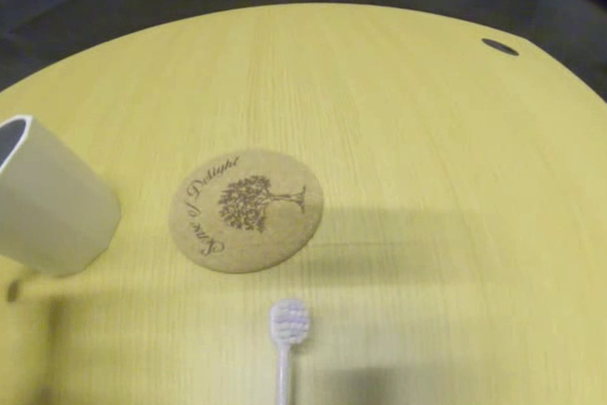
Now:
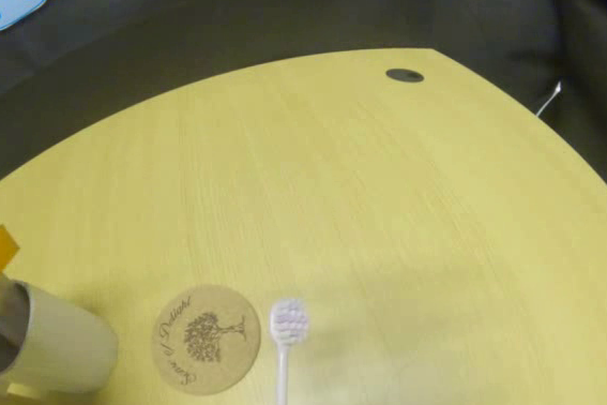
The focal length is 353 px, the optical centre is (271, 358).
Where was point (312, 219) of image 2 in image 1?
[401, 117]
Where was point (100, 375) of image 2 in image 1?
[95, 234]
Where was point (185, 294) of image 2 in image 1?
[232, 154]
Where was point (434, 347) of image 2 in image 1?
[525, 277]
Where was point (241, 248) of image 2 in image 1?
[313, 125]
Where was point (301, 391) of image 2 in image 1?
[362, 288]
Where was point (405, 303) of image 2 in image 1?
[498, 221]
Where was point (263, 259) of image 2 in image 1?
[339, 139]
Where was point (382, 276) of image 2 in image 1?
[476, 188]
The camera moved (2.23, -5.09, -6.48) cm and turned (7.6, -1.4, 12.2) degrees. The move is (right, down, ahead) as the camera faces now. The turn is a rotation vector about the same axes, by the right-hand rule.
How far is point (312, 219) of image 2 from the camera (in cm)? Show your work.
Match in image 1: (401, 117)
Lens distortion: too large to triangulate
Estimated depth ~ 26.9 cm
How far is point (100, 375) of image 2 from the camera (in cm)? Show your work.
Match in image 1: (95, 234)
Lens distortion: too large to triangulate
Estimated depth ~ 25.6 cm
